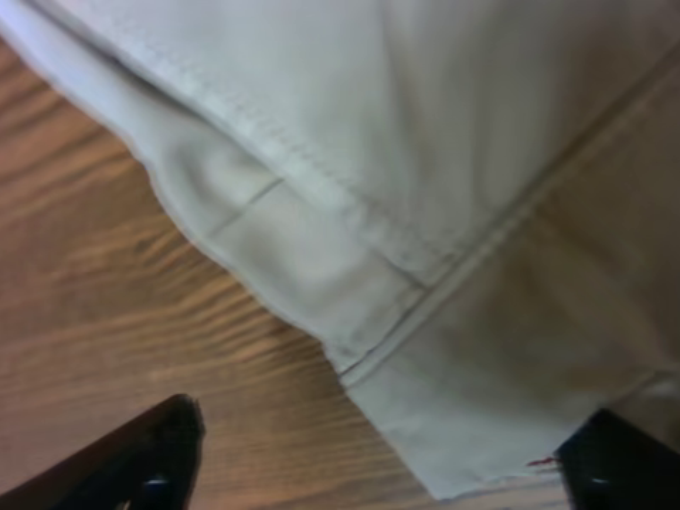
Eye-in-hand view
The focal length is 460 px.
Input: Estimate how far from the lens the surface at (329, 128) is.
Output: around 0.098 m
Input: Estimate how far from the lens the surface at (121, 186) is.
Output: around 0.126 m
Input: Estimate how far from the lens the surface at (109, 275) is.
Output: around 0.141 m
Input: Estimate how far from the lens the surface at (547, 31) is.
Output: around 0.077 m
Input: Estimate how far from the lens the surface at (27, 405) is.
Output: around 0.186 m
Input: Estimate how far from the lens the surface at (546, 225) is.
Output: around 0.089 m
